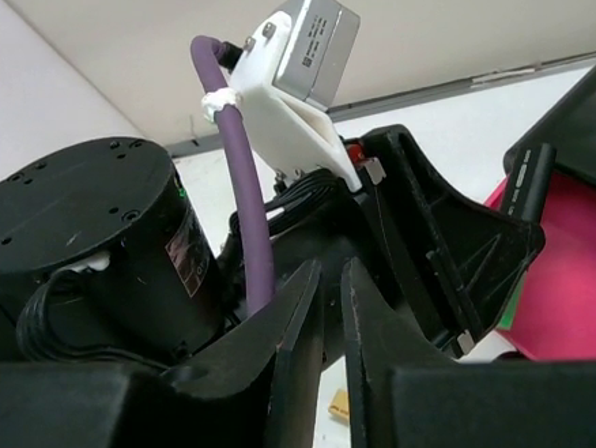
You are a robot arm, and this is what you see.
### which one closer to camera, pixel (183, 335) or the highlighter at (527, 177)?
pixel (183, 335)

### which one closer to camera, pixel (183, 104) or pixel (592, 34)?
pixel (592, 34)

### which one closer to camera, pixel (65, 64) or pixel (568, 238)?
pixel (568, 238)

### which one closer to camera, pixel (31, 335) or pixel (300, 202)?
pixel (31, 335)

